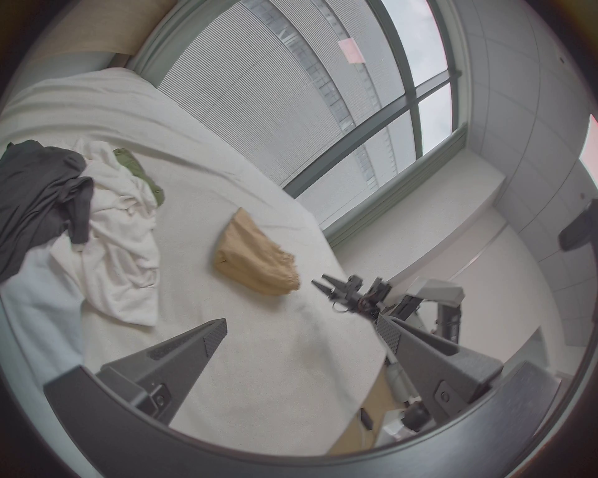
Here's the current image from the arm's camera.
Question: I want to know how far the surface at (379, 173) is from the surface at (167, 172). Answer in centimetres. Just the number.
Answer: 199

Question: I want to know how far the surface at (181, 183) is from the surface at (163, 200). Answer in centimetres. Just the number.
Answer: 11

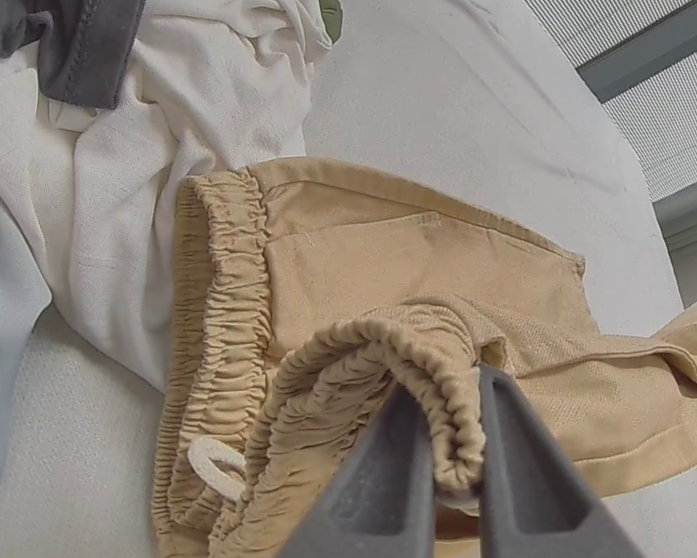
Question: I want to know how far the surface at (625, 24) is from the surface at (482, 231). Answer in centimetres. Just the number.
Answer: 124

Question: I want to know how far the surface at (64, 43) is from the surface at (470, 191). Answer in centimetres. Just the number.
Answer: 33

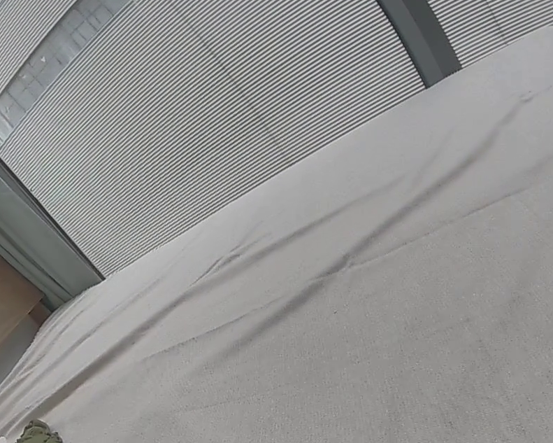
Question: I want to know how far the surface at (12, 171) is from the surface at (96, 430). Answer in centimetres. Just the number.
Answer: 119

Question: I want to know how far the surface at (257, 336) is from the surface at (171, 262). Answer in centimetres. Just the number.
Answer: 55

